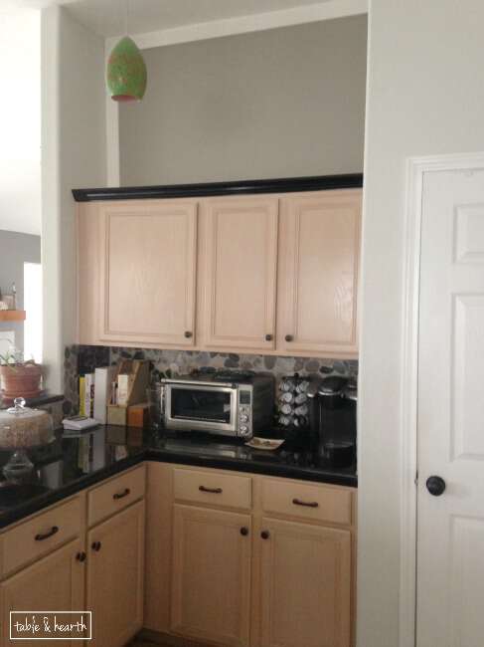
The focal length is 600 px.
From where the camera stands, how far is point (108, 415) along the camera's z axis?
312 cm

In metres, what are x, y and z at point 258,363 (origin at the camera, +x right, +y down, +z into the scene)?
(0.09, 0.21, 3.15)

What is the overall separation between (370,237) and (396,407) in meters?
0.64

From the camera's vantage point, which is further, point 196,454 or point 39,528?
point 196,454

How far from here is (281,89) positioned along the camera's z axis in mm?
3070

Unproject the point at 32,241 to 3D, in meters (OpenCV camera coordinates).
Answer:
(-2.90, -1.13, 8.26)

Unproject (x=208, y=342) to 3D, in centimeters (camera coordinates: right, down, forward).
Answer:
(-16, 9, 291)

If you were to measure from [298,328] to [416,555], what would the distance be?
1063 mm

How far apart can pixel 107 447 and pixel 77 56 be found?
2047mm

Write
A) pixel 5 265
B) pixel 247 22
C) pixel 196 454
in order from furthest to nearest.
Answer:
pixel 5 265 > pixel 247 22 > pixel 196 454

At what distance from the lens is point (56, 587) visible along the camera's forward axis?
2.13 m

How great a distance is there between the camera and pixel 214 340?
289 cm

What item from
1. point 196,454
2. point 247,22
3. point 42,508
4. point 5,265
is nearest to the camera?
point 42,508

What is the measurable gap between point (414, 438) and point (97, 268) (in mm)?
1807

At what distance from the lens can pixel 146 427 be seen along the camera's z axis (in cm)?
309

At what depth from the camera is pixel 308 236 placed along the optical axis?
2.72 meters

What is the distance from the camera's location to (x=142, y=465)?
2.67 metres

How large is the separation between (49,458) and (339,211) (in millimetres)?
1637

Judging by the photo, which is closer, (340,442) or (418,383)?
(418,383)

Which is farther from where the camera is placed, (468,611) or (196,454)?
(196,454)

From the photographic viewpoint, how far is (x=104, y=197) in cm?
307

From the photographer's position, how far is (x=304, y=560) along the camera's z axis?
2.45 m

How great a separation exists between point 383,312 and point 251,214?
887 millimetres
